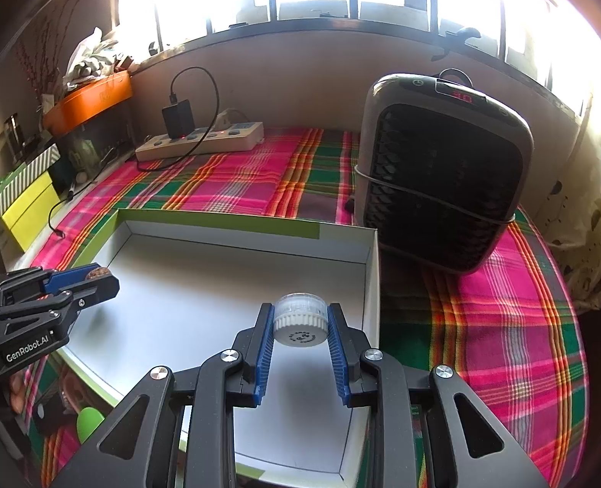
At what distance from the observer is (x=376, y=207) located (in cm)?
15.1

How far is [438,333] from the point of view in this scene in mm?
129

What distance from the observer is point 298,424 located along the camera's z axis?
98mm

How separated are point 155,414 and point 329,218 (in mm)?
195

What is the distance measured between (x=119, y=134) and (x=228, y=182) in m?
0.433

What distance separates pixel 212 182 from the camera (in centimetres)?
27.0

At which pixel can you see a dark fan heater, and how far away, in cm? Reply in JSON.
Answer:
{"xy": [445, 167], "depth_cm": 11.1}

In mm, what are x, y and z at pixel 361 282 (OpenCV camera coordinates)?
(42, 27, 160)

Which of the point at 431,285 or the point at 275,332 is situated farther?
the point at 431,285

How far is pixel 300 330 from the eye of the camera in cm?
10.1

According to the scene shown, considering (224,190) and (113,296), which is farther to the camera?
(224,190)

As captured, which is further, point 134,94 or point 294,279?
point 134,94

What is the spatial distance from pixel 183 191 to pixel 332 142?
9.18 inches

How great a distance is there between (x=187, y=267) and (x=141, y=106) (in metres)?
0.519

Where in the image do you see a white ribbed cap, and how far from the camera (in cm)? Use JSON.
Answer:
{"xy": [300, 325], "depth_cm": 9.8}

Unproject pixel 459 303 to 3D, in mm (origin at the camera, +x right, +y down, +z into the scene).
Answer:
(119, 43, 143)

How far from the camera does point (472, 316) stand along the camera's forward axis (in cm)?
13.3

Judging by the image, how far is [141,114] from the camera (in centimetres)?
42.1

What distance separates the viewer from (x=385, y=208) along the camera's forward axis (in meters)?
0.148
